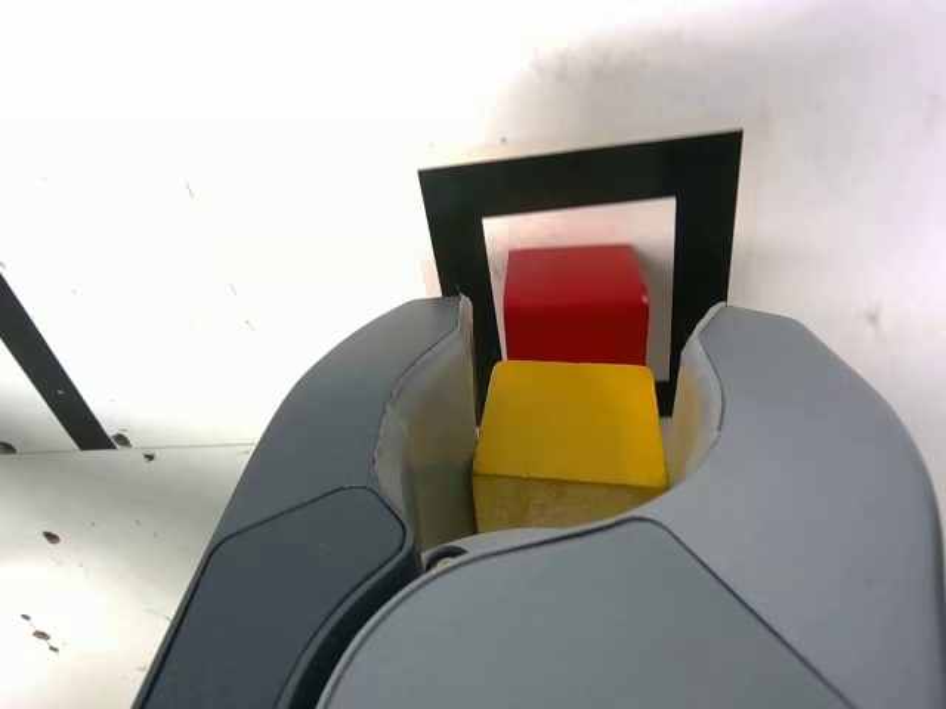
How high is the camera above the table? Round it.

18 cm

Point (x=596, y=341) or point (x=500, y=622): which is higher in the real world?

point (x=500, y=622)

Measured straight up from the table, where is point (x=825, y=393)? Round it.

11 cm

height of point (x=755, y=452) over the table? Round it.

13 cm

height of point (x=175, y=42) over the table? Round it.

0 cm

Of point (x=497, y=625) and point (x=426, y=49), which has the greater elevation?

point (x=497, y=625)

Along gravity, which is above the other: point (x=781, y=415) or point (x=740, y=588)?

point (x=740, y=588)

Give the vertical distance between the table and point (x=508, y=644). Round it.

15 cm

